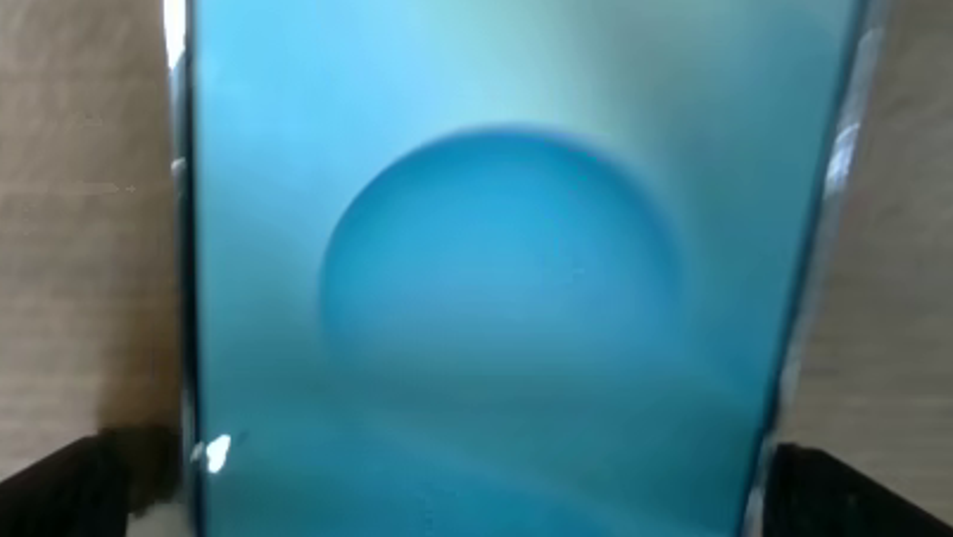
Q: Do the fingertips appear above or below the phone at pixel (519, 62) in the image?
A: Below
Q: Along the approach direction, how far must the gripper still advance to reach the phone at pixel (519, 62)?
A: 0.011 m
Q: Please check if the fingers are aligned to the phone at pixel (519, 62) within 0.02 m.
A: No
